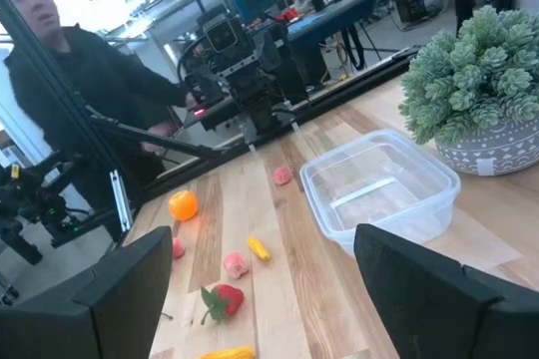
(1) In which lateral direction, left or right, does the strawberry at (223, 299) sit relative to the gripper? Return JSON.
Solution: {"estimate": "left"}
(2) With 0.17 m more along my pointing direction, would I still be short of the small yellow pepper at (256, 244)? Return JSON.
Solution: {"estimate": true}
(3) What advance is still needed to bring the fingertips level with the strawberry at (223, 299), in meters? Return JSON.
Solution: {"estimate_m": 0.167}
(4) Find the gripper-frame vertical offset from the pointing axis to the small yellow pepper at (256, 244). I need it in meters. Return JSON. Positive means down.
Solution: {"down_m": 0.160}
